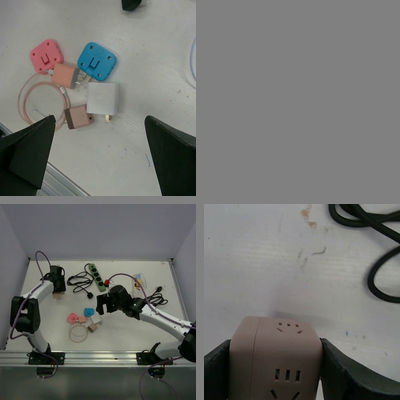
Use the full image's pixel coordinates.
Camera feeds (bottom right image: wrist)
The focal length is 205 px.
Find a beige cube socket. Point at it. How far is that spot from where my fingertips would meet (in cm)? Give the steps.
Where the fingertips would meet: pixel (277, 341), depth ≈ 14.8 cm
Beige cube socket: pixel (275, 364), depth ≈ 11.7 cm
Ahead = object depth - fingertip depth = 11.7 - 14.8 = -3.1 cm
Right of the fingertips ≈ 0.0 cm
Down from the fingertips ≈ 0.8 cm
Straight-line distance = sqrt(ahead^2 + right^2 + down^2) = sqrt((-3.1)^2 + 0.0^2 + 0.8^2) = 3.2 cm
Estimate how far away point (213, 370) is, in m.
0.10
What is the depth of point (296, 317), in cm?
22.1
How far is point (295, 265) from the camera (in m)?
0.21
